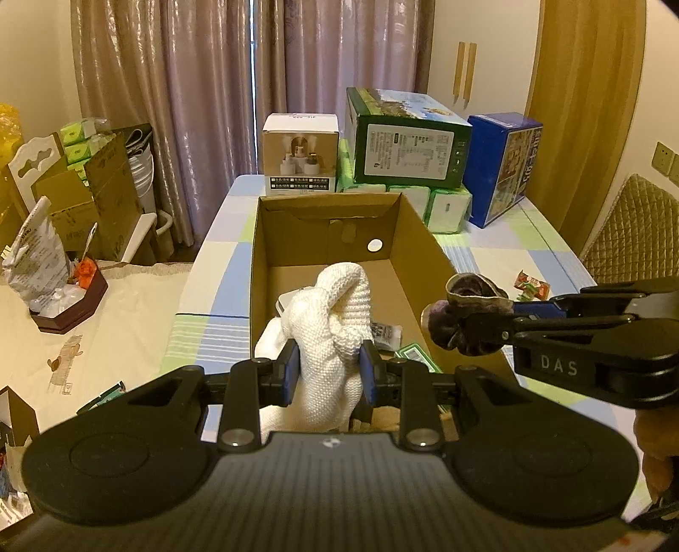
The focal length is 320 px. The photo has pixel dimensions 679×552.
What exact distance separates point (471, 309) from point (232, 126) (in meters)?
1.520

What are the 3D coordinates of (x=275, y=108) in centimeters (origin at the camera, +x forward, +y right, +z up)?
(134.3, -26.2, 75.9)

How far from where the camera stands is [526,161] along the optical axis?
62.9cm

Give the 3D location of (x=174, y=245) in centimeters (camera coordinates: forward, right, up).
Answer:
(164.7, -89.4, 13.4)

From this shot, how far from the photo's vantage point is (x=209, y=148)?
145.9 centimetres

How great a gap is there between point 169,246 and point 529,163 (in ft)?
5.318

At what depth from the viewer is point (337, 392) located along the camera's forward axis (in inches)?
5.39

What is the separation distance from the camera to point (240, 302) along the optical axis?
1.477 feet

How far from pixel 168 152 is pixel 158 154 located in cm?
5.7

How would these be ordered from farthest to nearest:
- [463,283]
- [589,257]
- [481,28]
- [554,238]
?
1. [589,257]
2. [481,28]
3. [554,238]
4. [463,283]

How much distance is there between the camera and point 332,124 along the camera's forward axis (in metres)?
0.528

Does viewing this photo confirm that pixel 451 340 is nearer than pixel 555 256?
Yes

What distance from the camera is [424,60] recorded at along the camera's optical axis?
121.9cm

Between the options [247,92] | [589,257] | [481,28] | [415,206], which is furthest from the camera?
[247,92]

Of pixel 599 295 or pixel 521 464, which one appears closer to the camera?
pixel 521 464

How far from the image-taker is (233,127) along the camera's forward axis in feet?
4.592

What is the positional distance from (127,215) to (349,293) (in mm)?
1274

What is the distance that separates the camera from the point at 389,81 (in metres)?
1.328

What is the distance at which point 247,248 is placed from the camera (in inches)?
21.41

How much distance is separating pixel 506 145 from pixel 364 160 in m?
0.281

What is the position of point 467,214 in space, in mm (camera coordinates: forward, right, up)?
(642, 297, 119)

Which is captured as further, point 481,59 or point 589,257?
point 589,257

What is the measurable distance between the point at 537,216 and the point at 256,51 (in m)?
1.286
